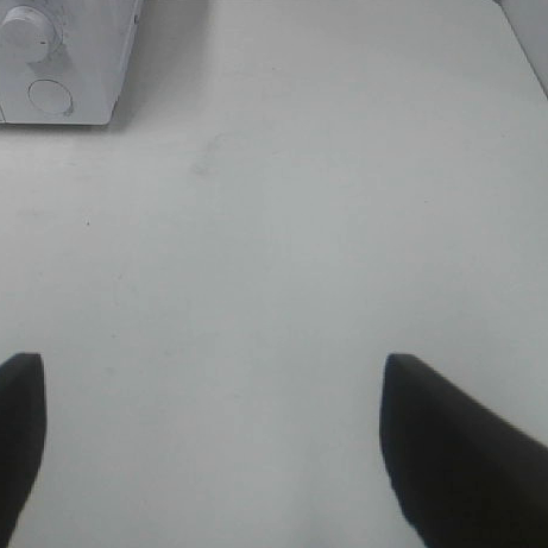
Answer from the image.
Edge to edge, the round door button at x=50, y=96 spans 0.034 meters.
